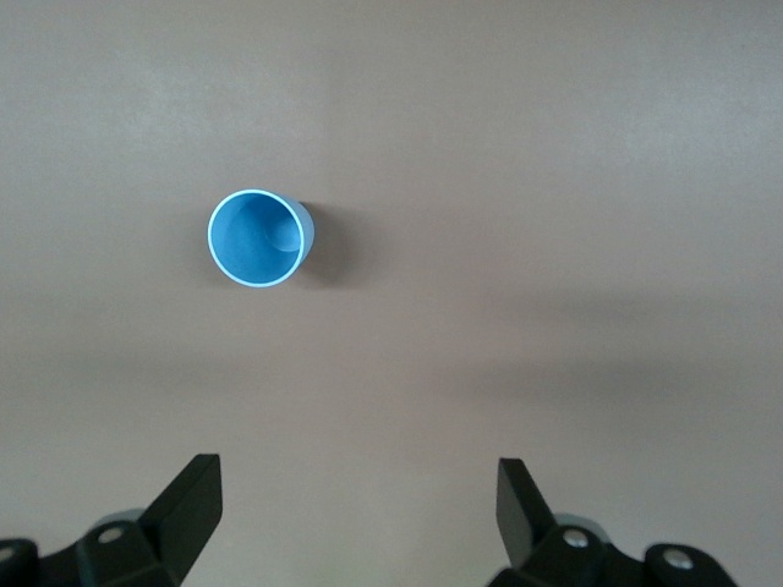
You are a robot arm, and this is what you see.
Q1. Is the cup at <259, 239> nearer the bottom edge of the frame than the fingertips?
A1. No

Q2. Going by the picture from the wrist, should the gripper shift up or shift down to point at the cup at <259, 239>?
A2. Up

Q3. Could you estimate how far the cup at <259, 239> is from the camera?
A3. About 0.473m

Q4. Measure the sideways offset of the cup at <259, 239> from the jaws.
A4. 0.121m to the left

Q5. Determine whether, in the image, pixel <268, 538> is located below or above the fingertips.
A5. Below

